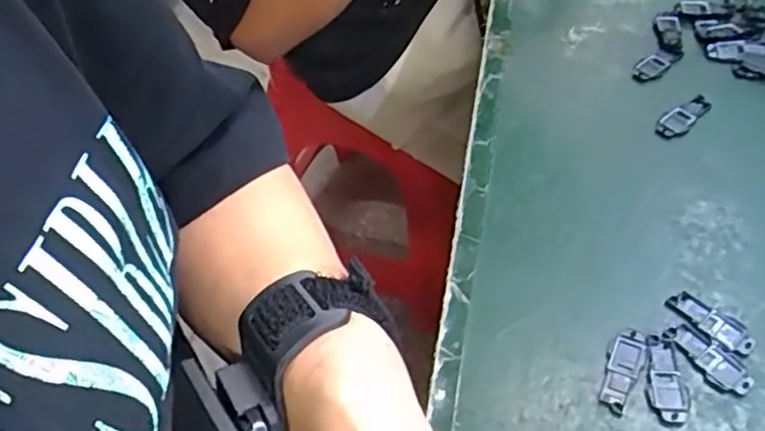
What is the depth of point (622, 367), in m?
0.30
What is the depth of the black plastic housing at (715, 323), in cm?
31.3
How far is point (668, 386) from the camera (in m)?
0.30
